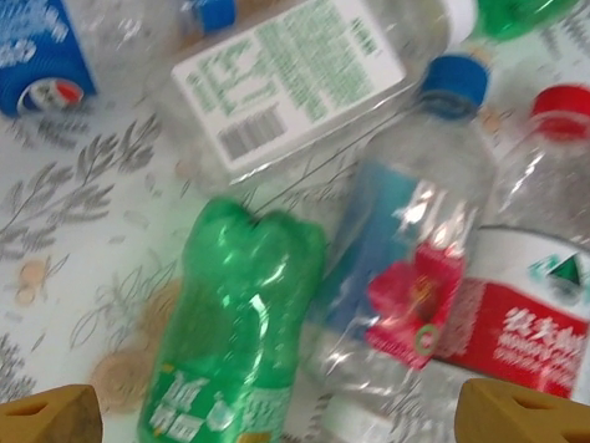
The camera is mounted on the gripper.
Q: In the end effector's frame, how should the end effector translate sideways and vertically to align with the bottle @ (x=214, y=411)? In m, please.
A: 0.023 metres to the left / 0.072 metres down
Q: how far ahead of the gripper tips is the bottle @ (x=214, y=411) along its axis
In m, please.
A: 0.068 metres
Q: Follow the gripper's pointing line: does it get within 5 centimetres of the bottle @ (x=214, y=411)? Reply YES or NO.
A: NO
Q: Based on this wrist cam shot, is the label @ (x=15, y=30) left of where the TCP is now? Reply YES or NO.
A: YES
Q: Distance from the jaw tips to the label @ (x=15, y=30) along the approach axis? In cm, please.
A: 13.1 centimetres
